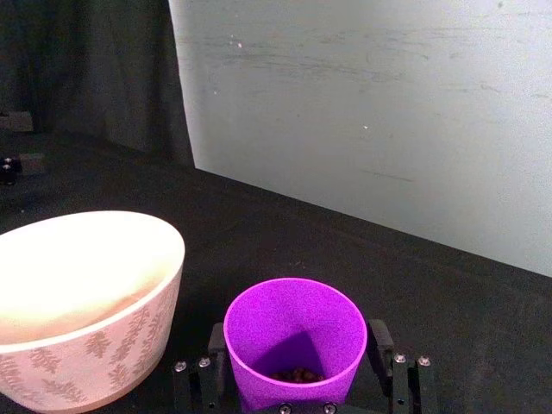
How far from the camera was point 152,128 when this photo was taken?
0.88m

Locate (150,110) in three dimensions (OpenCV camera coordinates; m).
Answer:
(-0.318, -0.246, 0.862)

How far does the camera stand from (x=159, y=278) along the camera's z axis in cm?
25.2

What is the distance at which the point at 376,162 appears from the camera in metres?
0.69

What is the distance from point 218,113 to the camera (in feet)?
2.94

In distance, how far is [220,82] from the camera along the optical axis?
0.85 meters

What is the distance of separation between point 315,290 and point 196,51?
2.829ft

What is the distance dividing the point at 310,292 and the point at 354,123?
23.30 inches

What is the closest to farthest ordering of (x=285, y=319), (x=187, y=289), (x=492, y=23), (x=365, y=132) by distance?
(x=285, y=319) < (x=187, y=289) < (x=492, y=23) < (x=365, y=132)

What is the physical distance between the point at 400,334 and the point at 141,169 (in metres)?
0.47

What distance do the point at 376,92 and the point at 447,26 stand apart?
0.15 m

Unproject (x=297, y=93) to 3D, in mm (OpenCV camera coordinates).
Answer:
(49, -248, 739)

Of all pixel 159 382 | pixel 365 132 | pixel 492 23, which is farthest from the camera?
pixel 365 132

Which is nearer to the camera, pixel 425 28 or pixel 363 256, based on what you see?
pixel 363 256

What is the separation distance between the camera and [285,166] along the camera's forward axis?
2.730 ft

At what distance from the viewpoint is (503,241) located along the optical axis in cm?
61.2

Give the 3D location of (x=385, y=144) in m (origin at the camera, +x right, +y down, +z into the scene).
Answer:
(0.217, -0.125, 0.670)

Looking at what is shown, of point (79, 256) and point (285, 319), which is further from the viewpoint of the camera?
point (79, 256)

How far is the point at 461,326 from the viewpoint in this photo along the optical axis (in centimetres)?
26.9

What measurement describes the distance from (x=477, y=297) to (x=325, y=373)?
202 mm

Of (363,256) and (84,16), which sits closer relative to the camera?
(363,256)

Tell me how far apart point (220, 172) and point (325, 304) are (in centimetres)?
85.2

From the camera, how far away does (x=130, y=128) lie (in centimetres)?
88.3
